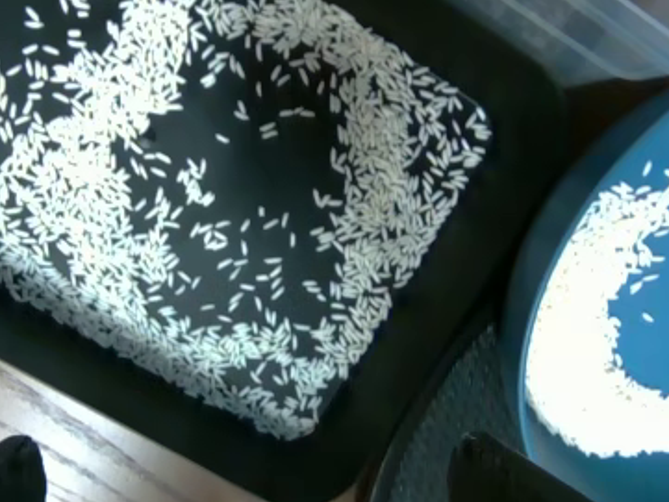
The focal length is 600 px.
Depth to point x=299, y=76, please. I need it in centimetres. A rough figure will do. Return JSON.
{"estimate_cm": 24}
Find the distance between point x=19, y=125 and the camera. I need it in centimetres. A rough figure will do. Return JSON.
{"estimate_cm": 22}
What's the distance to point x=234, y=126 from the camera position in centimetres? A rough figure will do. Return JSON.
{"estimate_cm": 24}
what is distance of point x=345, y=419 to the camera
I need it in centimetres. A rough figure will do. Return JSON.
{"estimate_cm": 26}
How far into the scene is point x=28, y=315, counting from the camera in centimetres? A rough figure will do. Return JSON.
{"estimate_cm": 23}
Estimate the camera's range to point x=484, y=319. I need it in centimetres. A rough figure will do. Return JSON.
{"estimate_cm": 27}
